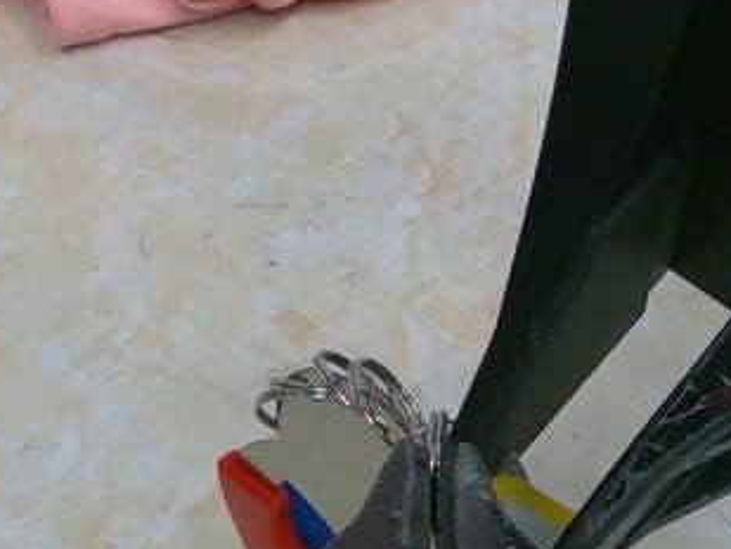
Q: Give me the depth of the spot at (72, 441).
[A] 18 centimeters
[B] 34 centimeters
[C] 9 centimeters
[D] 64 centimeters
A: B
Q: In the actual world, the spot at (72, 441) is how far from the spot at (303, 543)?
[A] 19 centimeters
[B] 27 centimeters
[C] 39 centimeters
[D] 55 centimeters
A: A
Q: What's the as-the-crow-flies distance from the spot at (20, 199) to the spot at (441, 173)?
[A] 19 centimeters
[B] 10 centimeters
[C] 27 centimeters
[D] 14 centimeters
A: A
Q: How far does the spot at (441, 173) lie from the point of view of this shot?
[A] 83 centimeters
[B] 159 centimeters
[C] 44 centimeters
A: C
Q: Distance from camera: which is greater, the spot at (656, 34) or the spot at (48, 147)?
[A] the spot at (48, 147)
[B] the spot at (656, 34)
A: A
